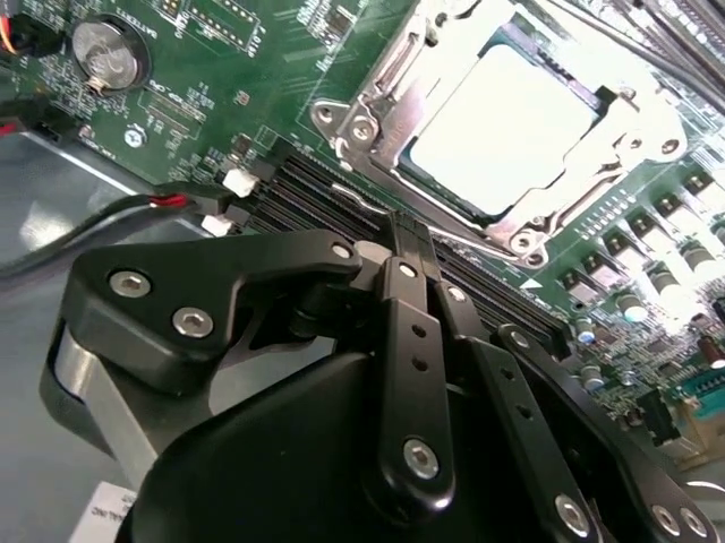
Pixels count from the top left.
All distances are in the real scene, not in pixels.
<question>Straight-line distance, point (594, 45) to point (237, 277)? A rough figure will do.</question>
<answer>5 inches</answer>
<question>ok so point (670, 451) and point (237, 277), which one is further away from the camera in this shot
Options: point (670, 451) | point (237, 277)</question>
<answer>point (670, 451)</answer>
<question>Point (354, 411) and point (334, 154): distance?
Options: 3 inches | 4 inches</question>
<answer>4 inches</answer>
<question>Could you estimate how far point (334, 154) is from the camera?
Options: 2 inches | 10 inches | 4 inches | 6 inches</question>
<answer>6 inches</answer>
<question>Report the depth value at point (231, 217).
Options: 9 inches | 14 inches | 6 inches | 4 inches</question>
<answer>6 inches</answer>
